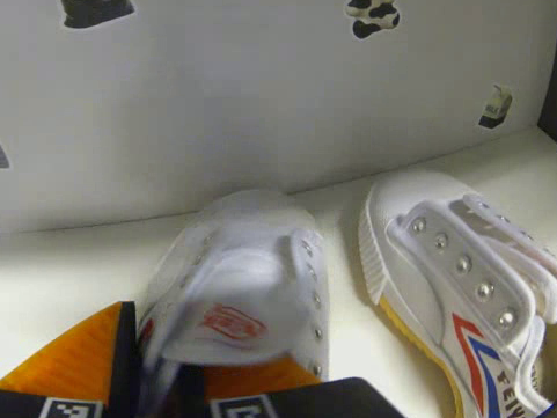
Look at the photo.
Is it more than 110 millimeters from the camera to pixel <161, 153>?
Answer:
yes
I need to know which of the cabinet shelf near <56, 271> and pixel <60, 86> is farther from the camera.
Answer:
It's the cabinet shelf near <56, 271>.
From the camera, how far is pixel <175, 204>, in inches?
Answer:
Roughly 9.4 inches.
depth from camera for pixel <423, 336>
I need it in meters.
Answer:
0.155 meters from the camera.
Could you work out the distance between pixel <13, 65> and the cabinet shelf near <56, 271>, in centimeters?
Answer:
I get 15.3 centimeters.
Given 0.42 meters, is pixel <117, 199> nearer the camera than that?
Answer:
yes
